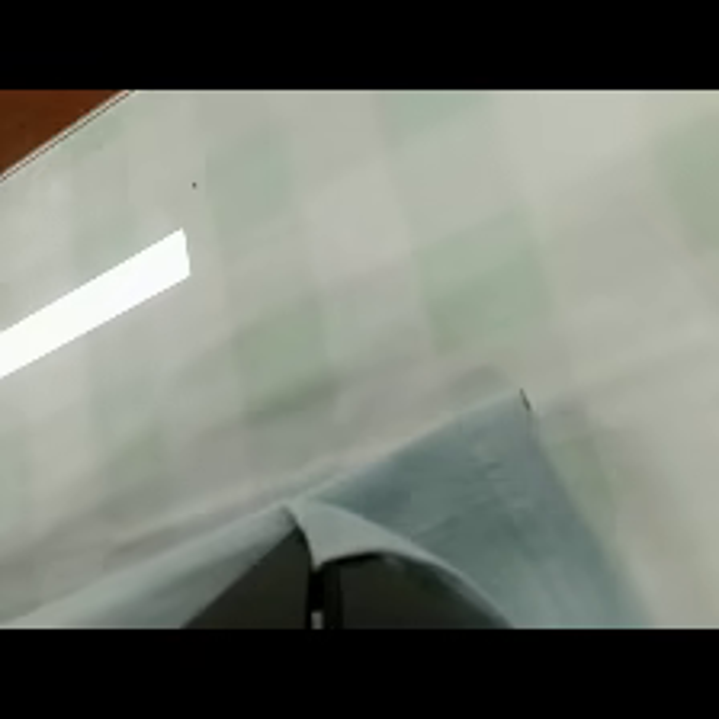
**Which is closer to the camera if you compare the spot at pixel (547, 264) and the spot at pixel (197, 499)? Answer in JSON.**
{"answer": "spot at pixel (547, 264)"}

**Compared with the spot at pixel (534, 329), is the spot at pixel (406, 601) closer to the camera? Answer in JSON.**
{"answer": true}

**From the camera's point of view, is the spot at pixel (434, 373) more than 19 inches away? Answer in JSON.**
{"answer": false}

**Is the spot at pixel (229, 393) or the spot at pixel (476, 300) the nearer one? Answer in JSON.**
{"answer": "spot at pixel (476, 300)"}

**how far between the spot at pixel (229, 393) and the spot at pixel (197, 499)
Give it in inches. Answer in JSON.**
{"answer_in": 1.7}

